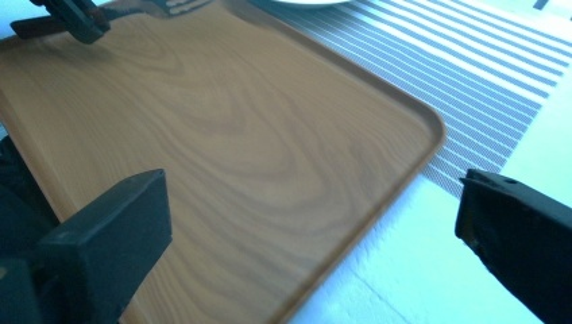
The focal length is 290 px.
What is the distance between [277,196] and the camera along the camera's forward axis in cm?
21.0

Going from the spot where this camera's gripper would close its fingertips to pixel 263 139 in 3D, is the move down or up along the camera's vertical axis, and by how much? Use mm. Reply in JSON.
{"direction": "up", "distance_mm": 24}

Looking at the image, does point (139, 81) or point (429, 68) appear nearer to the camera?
point (139, 81)

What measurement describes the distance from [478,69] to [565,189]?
0.466 ft

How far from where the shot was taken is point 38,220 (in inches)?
7.61

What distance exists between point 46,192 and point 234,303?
0.497ft

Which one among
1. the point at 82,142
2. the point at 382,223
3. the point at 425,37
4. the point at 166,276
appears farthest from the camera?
the point at 425,37

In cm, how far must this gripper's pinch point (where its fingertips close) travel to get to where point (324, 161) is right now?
11.7

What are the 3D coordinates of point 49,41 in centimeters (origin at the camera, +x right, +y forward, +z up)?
(-25.0, 30.8, 12.7)

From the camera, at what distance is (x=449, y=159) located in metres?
0.23

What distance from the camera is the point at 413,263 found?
187mm

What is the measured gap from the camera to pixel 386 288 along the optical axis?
0.18 m

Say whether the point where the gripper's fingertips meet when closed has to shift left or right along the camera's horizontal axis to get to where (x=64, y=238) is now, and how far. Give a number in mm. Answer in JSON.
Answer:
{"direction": "left", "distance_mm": 50}

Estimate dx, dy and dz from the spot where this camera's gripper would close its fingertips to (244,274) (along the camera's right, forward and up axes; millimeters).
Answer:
(-34, 67, -63)

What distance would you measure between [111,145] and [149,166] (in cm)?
4.1

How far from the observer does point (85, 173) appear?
21.7cm

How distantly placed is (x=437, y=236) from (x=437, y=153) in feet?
0.24

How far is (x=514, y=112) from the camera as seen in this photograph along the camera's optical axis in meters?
0.27

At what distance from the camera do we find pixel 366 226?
194 millimetres

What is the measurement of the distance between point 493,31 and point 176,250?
41.0 centimetres

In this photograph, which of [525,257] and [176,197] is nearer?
[525,257]

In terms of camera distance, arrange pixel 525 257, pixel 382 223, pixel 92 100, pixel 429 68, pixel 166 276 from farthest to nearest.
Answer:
pixel 429 68
pixel 92 100
pixel 382 223
pixel 166 276
pixel 525 257

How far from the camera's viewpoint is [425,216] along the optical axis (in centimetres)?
20.5

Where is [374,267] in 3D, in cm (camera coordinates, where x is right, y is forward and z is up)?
(5.6, 18.5, -6.7)

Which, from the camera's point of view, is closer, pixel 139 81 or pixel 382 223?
pixel 382 223

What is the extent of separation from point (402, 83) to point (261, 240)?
205 millimetres

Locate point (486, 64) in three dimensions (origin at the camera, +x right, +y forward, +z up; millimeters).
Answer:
(212, 307, 103)
